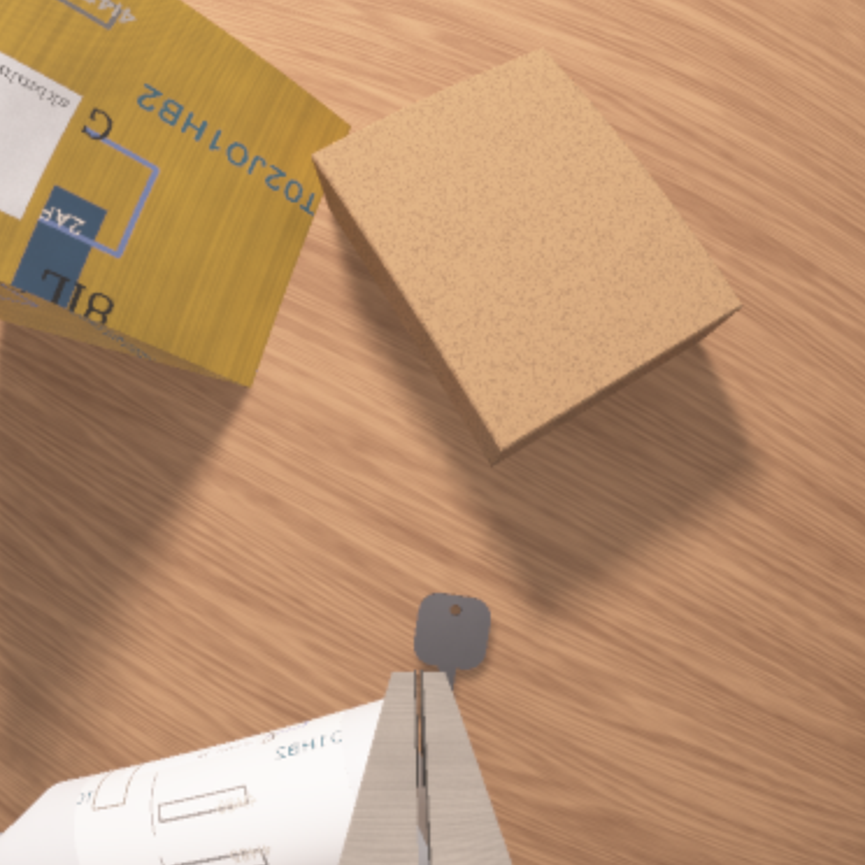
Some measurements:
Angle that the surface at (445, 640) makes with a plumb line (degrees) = 90°
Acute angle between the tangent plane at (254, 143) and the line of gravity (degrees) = 38°
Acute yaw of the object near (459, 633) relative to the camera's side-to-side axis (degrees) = 82°
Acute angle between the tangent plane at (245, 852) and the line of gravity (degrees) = 87°
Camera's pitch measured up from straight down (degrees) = 10°
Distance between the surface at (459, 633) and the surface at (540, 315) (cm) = 11.2 centimetres
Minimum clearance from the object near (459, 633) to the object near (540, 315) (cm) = 4.7 centimetres
